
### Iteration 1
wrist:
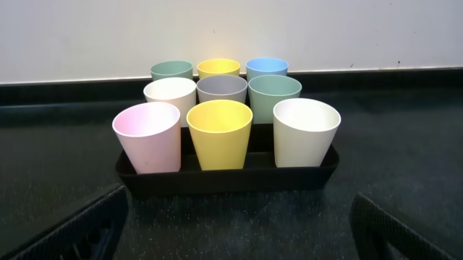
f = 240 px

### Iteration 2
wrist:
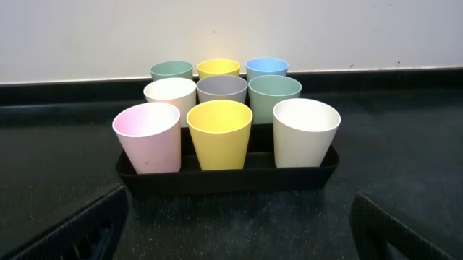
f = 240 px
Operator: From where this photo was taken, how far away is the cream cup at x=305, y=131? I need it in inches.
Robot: 9.7 inches
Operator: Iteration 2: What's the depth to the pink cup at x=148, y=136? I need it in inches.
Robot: 9.4 inches
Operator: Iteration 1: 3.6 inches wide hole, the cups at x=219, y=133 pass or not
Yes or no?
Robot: Yes
